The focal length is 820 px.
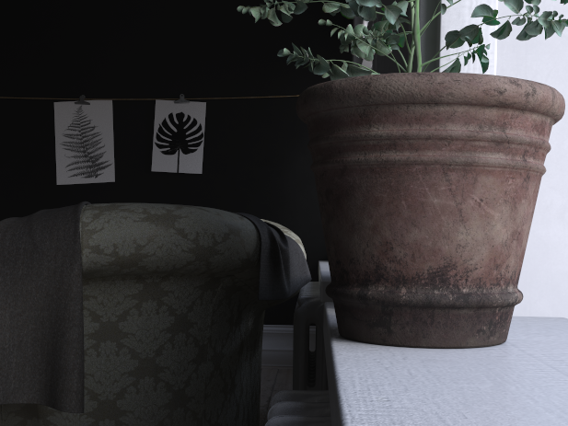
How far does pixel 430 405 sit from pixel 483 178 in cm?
40

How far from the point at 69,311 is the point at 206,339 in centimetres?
59

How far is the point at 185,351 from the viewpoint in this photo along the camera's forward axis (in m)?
2.57

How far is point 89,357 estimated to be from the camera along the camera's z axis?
242 centimetres

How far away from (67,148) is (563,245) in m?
5.59

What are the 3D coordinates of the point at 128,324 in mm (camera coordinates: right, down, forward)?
(-465, 334, 2446)

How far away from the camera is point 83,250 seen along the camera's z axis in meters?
2.23

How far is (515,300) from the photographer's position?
1071mm

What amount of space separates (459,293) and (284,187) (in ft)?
18.1

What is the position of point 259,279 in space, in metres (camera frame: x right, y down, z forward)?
(-0.08, 0.21, 2.57)

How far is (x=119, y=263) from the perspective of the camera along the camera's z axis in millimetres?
2272

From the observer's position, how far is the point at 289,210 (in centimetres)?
651

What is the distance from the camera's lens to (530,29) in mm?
1088

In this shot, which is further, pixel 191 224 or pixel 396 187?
pixel 191 224

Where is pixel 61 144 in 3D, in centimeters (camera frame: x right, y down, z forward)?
(-177, -54, 659)

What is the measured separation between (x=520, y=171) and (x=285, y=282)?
174cm

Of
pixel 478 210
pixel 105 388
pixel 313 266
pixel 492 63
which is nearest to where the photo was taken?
pixel 478 210

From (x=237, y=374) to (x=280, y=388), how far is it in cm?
257

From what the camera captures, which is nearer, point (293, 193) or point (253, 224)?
point (253, 224)

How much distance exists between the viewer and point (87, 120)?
659cm

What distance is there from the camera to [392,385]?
2.54 feet

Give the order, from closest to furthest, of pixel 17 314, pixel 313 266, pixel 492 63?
pixel 492 63
pixel 17 314
pixel 313 266

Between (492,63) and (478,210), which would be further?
(492,63)
